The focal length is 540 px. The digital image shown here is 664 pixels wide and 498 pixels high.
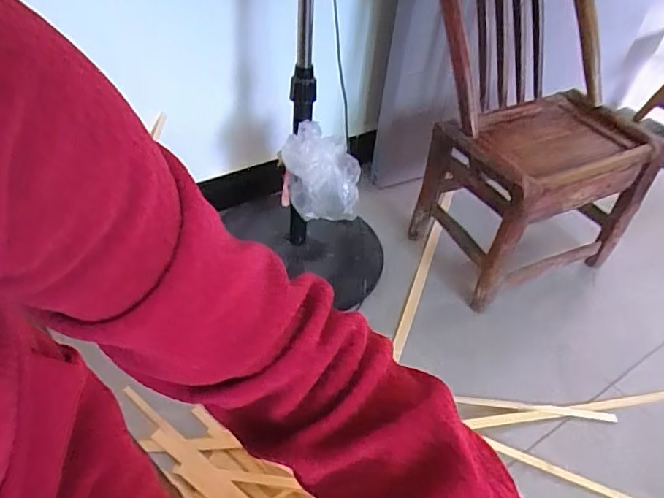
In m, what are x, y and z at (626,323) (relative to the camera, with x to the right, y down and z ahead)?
(0.597, 0.151, 1.097)

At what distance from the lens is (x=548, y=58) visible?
119.6cm

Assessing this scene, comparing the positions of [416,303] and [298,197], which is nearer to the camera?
[298,197]

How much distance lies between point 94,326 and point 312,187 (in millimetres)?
723

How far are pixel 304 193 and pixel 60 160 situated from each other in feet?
2.603

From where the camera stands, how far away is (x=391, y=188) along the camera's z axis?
145.8 cm

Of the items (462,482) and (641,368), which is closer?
(462,482)

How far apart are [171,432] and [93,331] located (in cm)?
68.7

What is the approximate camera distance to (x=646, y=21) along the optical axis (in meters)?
1.566

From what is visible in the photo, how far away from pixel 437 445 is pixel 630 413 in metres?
0.859

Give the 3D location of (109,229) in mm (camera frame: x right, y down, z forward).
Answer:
(-87, -8, 207)

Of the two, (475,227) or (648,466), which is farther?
(475,227)

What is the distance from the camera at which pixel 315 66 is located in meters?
1.067

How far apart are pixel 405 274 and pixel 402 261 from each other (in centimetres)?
3.0

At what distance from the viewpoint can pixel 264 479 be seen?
793 mm

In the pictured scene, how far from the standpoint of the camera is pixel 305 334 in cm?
27.8

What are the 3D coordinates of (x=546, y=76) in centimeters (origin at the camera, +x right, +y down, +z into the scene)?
(48.8, -39.3, 122.7)

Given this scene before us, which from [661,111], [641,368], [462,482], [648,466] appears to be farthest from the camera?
[661,111]

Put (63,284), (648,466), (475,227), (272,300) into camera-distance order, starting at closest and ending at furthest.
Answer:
(63,284)
(272,300)
(648,466)
(475,227)

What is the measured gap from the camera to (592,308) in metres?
1.117

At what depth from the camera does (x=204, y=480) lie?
78.4 cm

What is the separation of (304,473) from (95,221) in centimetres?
17.0

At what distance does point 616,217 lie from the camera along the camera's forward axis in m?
1.137
